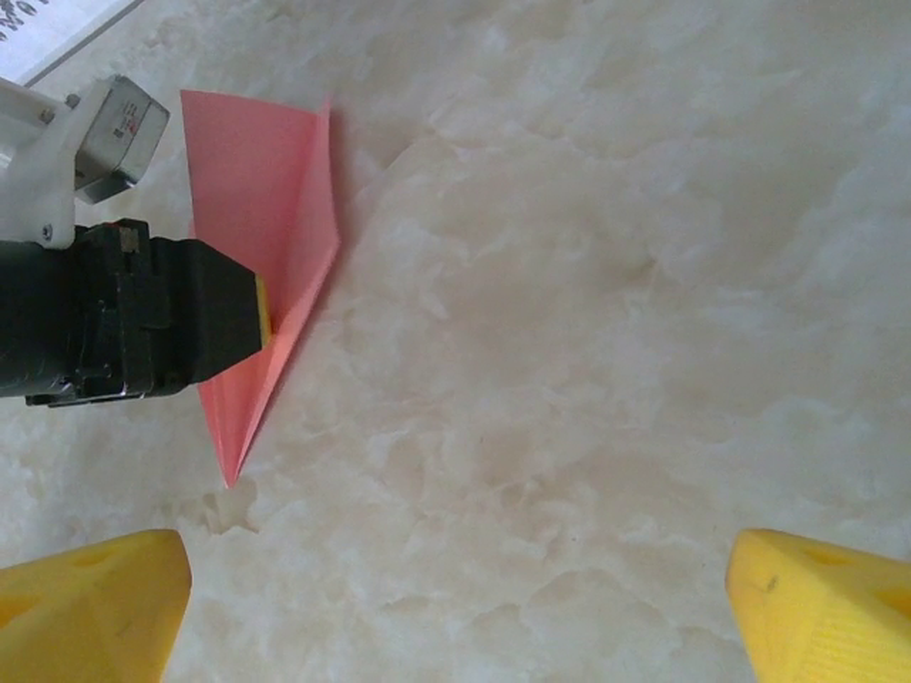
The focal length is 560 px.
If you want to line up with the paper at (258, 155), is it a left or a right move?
Left
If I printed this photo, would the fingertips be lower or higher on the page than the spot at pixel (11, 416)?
Lower
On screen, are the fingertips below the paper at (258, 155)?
Yes
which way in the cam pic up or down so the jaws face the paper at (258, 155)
Up
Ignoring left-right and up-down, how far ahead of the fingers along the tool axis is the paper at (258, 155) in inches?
9.4 in
